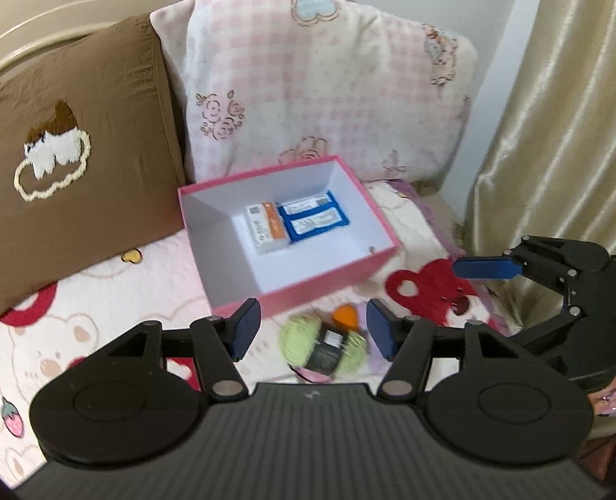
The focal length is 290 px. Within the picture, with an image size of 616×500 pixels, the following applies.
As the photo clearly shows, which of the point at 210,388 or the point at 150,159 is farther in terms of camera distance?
the point at 150,159

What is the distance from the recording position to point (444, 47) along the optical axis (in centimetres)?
41.0

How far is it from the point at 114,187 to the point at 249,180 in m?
0.22

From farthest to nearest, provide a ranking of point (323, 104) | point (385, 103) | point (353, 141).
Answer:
point (353, 141) > point (385, 103) > point (323, 104)

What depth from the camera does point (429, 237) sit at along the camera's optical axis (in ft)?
1.86

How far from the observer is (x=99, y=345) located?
0.35 metres

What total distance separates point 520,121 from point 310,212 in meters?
0.58

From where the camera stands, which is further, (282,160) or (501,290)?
(501,290)

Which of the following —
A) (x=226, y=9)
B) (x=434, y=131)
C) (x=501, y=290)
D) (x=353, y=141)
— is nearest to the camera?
(x=226, y=9)

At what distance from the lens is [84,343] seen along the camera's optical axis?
34.5cm

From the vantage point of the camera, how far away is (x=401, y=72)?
41.8cm

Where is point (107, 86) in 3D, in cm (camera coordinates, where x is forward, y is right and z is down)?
(25.7, -25.8, -20.5)

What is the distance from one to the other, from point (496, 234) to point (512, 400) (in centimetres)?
87.1

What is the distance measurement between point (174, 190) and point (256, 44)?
0.25 meters

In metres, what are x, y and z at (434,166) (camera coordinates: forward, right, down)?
(0.646, 0.314, -0.204)

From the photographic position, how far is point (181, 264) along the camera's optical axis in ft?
1.49

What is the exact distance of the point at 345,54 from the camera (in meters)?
0.36

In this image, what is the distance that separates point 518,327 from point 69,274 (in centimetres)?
115.1

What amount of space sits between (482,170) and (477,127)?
26.4 centimetres

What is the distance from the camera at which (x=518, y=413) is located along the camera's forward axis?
0.04 meters

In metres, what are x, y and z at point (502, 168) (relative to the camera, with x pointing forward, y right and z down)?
(0.614, 0.513, -0.209)

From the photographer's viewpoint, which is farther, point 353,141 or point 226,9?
point 353,141

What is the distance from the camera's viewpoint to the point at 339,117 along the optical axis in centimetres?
45.9
